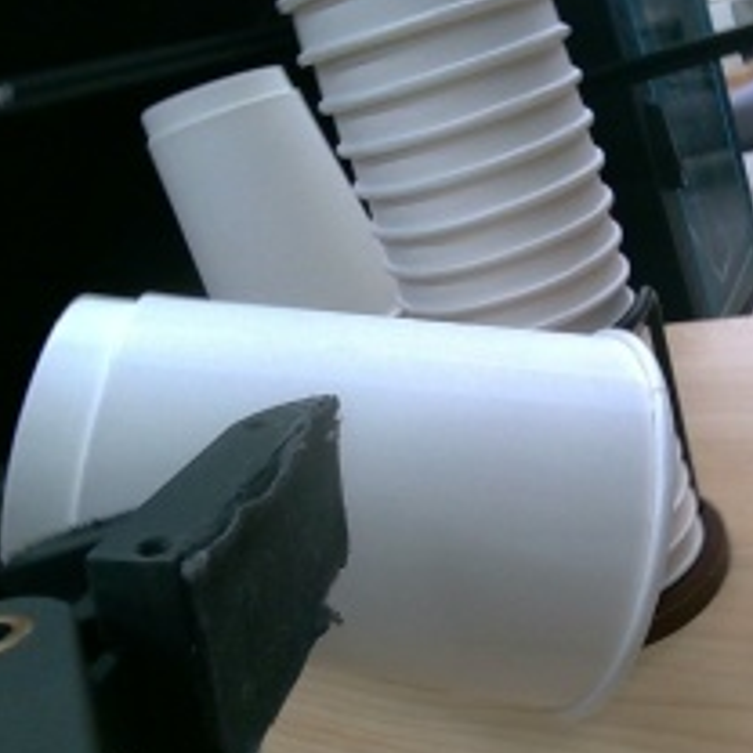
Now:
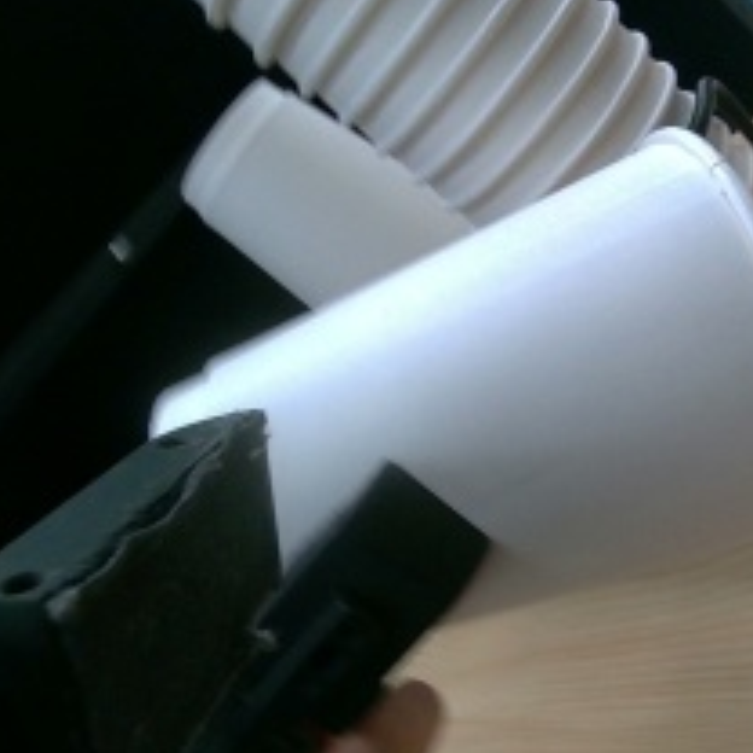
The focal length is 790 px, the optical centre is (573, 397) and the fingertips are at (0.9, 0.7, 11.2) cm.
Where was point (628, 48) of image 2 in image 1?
[605, 233]
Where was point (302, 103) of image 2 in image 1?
[305, 107]
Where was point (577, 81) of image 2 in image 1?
[556, 236]
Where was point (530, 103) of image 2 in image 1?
[510, 231]
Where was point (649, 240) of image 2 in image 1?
[574, 407]
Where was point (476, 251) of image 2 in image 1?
[433, 339]
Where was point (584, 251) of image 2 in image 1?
[518, 388]
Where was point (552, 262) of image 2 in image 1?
[488, 383]
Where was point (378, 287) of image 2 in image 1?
[338, 320]
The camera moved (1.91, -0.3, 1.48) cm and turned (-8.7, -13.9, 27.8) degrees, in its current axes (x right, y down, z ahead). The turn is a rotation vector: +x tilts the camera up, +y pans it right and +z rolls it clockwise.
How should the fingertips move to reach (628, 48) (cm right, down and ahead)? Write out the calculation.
In image 1: (605, 233)
Lens distortion: small
Without the rotation = (605, 233) rotated by (8.7, 13.9, -27.8) degrees = (683, 57)
Parallax in x = 683 − 628 = 55 px
Pixels from centre = 683 − 573 = 110 px
Depth = (focal length × move right − pixels from centre × move ahead) / parallax = (790 × 1.91 − 110 × 1.48) / 55 = (1508.9 − 162.8) / 55 = 1346.1 / 55 = 24.5 cm
Right of the camera = (x − centre x) × depth / focal length = (628 − 573) × 24.5 / 790 = 1.7 cm
Down from the camera = (y − centre y) × depth / focal length = (48 − 397) × 24.5 / 790 = -10.8 cm
From the fingertips = (right, down, depth) − fingertips = (1.7, -10.8, 24.5) − (0.9, 0.7, 11.2) = (0.8, -11.5, 13.3) cm
Would closing now pinch that exact spot? no
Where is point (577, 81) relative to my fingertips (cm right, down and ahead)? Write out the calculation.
In image 1: (556, 236)
Lens distortion: small
Without the rotation = (556, 236) rotated by (8.7, 13.9, -27.8) degrees = (638, 89)
Parallax in x = 638 − 577 = 61 px
Pixels from centre = 638 − 573 = 65 px
Depth = (focal length × move right − pixels from centre × move ahead) / parallax = (790 × 1.91 − 65 × 1.48) / 61 = (1508.9 − 96.2) / 61 = 1412.7 / 61 = 23.2 cm
Right of the camera = (x − centre x) × depth / focal length = (577 − 573) × 23.2 / 790 = 0.1 cm
Down from the camera = (y − centre y) × depth / focal length = (81 − 397) × 23.2 / 790 = -9.3 cm
From the fingertips = (right, down, depth) − fingertips = (0.1, -9.3, 23.2) − (0.9, 0.7, 11.2) = (-0.8, -10.0, 12.0) cm
Would closing now pinch that exact spot? no
